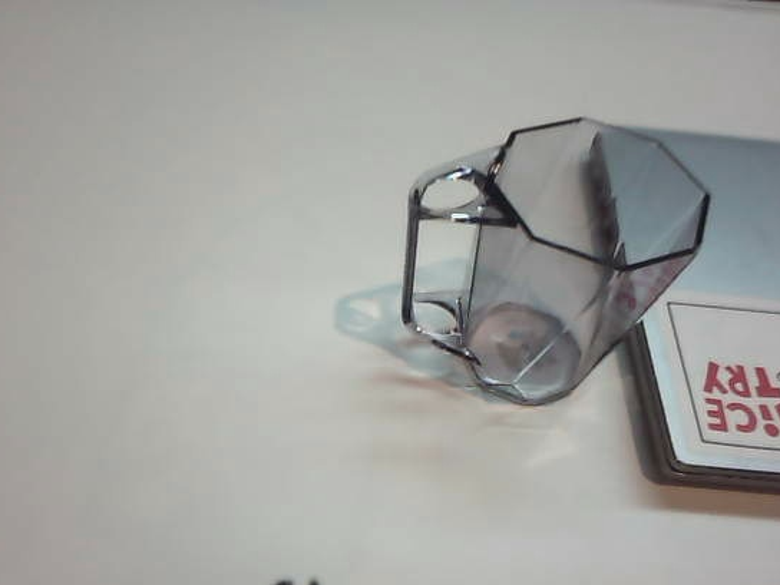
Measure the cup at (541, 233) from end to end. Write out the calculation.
Actual size ~ 12.4 cm
Endpoints: (440, 346), (633, 132)
Apparent size = sqrt((633 - 440)**2 + (346 - 132)**2) = 288 px
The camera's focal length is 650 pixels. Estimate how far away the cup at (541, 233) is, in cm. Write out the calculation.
Depth = focal length * actual size / apparent size = 650 * 12.4 / 288 = 28.0 cm
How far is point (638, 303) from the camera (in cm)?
24.0
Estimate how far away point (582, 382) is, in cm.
31.3
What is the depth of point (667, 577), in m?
0.261
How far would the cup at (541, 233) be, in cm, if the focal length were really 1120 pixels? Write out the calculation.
Depth = focal length * actual size / apparent size = 1120 * 12.4 / 288 = 48.2 cm
